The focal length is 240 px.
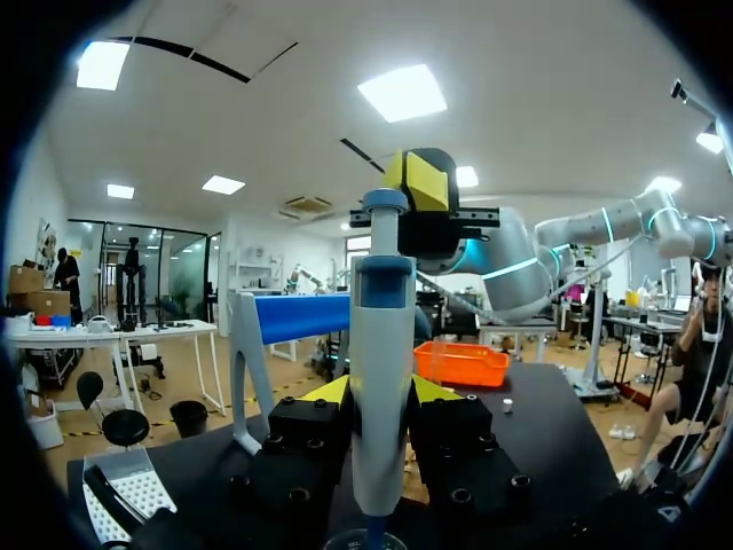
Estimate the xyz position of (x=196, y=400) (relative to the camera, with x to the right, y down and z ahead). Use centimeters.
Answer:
(-165.4, 102.7, 156.1)

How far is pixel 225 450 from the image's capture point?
0.280 m

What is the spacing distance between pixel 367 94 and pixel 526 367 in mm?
2088

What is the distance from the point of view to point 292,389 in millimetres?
2231

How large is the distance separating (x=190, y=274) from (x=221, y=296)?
1344mm

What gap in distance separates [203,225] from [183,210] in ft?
3.007

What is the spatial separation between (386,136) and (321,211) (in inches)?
106.51

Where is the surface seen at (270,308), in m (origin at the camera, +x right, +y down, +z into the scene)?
(-0.153, 0.031, 0.320)

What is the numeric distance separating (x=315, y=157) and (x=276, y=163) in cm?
54.2

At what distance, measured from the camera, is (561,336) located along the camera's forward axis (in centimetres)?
349.0

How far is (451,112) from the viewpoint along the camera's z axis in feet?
5.835

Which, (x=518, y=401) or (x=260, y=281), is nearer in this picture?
(x=518, y=401)

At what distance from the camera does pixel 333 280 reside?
355.2 cm

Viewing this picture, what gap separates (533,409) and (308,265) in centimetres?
583.2

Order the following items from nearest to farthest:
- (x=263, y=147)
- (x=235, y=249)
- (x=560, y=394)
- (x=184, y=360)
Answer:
1. (x=560, y=394)
2. (x=263, y=147)
3. (x=184, y=360)
4. (x=235, y=249)

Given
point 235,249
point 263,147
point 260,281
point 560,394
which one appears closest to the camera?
point 560,394

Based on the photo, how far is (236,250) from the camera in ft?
13.917

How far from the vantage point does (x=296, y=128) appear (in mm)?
1999

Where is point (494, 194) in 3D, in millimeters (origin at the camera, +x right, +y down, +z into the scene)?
(1938, -1565, 3564)

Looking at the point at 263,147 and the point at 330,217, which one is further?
the point at 330,217

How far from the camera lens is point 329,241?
21.121ft

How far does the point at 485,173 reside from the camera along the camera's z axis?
115.24 inches

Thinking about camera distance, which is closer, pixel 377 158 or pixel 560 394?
pixel 560 394
